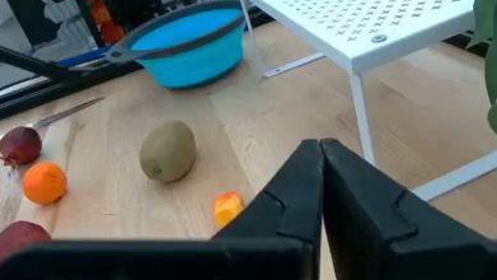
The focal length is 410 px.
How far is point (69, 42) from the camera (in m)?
2.779
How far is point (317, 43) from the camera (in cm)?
28.9
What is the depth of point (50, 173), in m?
0.425
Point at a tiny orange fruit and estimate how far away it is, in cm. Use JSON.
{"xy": [42, 183], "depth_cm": 41.7}
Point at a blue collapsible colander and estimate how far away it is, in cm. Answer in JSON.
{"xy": [183, 45], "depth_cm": 53.8}
